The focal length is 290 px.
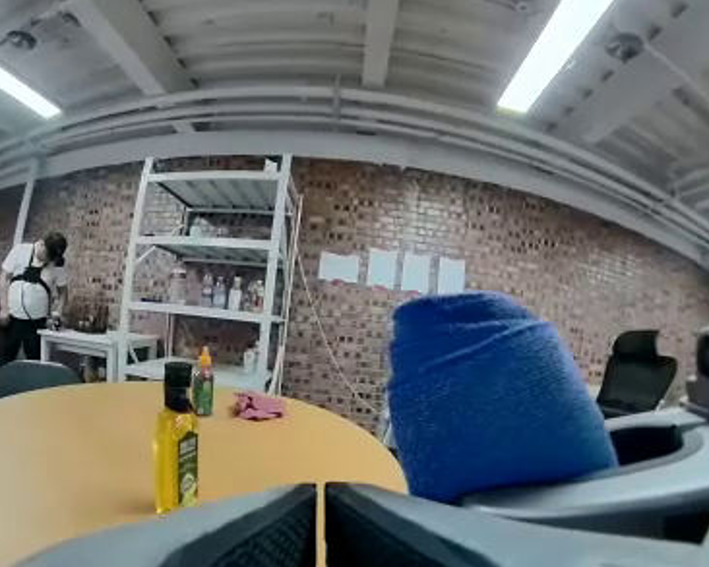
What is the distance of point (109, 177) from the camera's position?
2325 mm

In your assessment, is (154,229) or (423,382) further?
(154,229)

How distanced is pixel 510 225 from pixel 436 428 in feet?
9.140

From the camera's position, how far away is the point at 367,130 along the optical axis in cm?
249.9

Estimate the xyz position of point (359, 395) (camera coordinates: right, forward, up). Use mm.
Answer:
(47, 2158, -870)

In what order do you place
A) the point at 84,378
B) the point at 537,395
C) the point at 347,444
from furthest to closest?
the point at 84,378, the point at 347,444, the point at 537,395

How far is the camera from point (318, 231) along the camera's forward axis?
232.5 centimetres

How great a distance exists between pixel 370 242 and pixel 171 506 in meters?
2.205

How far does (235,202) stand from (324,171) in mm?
762

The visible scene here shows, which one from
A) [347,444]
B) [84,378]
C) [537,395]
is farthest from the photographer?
[84,378]

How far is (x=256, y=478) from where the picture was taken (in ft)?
1.304

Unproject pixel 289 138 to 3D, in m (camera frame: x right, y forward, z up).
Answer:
(-0.534, 2.453, 1.274)

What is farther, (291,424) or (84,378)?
(84,378)

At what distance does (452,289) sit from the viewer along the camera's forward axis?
234.4cm

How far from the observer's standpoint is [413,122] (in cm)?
212.9

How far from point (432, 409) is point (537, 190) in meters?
3.085

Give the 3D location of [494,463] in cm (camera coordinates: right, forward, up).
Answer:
(4.6, 7.7, -5.5)

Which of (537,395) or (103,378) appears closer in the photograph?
(537,395)

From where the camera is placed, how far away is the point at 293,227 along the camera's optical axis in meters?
2.278

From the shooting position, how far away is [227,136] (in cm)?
243.2

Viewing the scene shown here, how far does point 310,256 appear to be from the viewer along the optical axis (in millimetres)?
2290

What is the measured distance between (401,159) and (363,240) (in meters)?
0.802

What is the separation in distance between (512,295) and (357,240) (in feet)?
4.520
